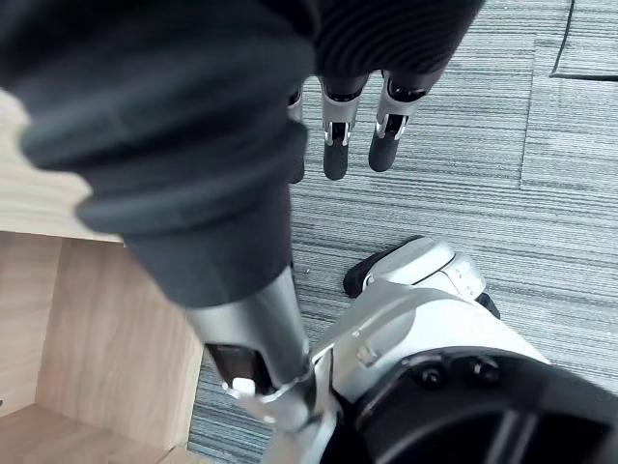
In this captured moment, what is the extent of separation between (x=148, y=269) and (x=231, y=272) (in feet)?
0.074

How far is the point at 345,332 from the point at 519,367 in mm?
67

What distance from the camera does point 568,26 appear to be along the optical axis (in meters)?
0.561

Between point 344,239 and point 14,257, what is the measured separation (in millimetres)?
659

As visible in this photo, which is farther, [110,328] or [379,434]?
[110,328]

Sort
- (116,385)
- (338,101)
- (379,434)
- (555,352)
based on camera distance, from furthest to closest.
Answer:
(116,385) → (555,352) → (338,101) → (379,434)

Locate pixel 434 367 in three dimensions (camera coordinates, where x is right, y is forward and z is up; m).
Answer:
(0.047, 0.104, -0.044)

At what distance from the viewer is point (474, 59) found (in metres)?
0.592

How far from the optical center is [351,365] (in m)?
0.119

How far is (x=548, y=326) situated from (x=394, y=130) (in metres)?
0.579

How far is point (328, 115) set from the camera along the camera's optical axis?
159 millimetres

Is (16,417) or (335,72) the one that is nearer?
(335,72)

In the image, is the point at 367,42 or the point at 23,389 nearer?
the point at 367,42

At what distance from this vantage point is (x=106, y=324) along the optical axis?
635mm

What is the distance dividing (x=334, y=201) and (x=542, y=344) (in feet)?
1.525

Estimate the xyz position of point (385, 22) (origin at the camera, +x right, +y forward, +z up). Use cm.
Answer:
(1.8, 6.0, 4.5)

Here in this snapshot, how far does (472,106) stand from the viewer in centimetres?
58.6

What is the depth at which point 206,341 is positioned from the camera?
68mm

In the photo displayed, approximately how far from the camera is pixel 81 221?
52 millimetres

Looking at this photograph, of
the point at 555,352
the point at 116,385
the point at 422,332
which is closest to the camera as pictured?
the point at 422,332

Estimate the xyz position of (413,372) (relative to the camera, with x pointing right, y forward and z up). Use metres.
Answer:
(0.041, 0.105, -0.046)

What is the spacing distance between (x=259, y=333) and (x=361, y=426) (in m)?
0.062

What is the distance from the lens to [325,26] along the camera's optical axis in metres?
0.060
